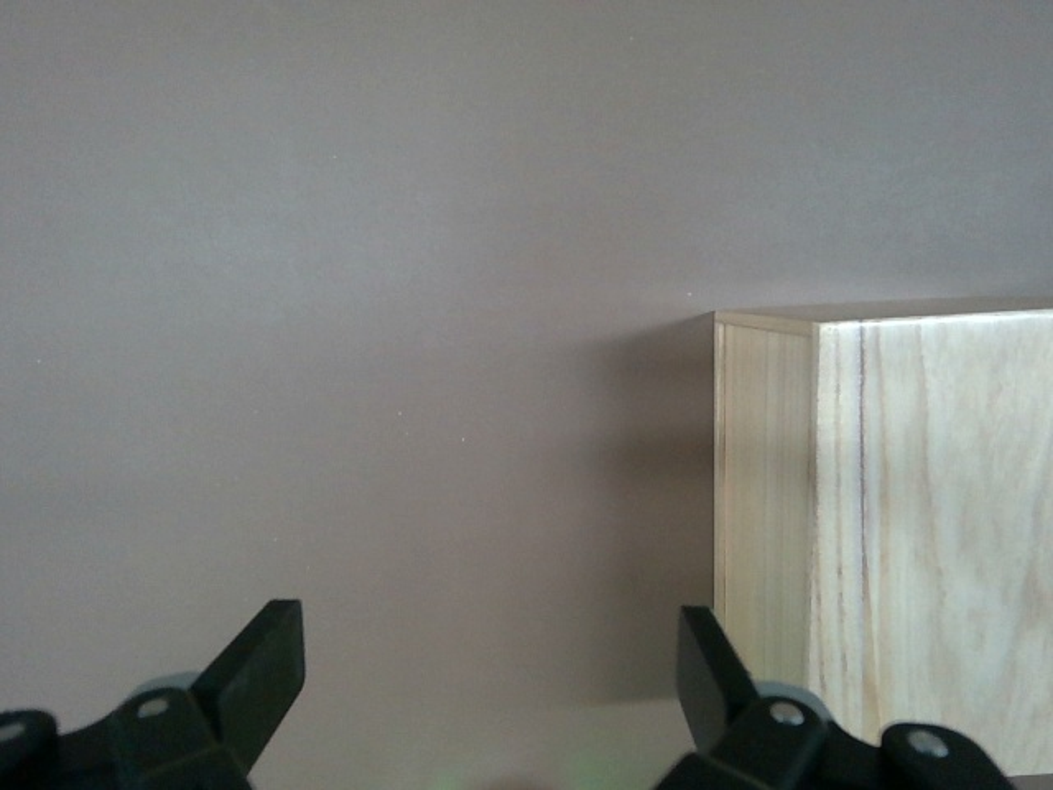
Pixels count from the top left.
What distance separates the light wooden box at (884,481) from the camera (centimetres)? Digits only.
42.5
